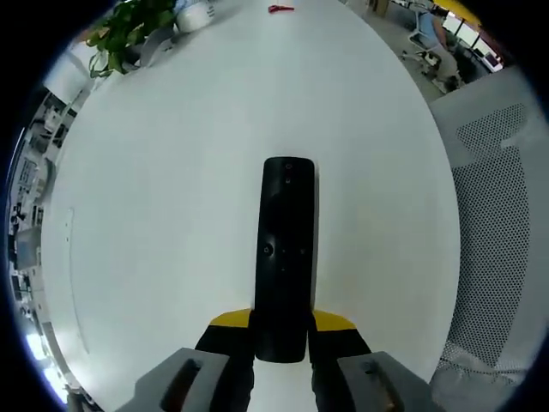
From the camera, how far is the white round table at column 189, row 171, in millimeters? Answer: About 147 millimetres.
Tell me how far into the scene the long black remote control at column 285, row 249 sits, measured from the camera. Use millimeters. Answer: Estimated at 112 millimetres.
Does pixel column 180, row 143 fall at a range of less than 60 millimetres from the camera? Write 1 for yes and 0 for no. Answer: 0
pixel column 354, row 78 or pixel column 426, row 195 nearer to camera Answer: Closer: pixel column 426, row 195
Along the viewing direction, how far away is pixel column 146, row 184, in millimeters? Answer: The camera is 149 millimetres from pixel column 146, row 184.
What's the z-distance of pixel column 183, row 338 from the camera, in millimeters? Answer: The camera is 123 millimetres from pixel column 183, row 338.
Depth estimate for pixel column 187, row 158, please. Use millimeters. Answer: Maybe 150 millimetres.
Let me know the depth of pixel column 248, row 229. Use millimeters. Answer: 136 millimetres, roughly.
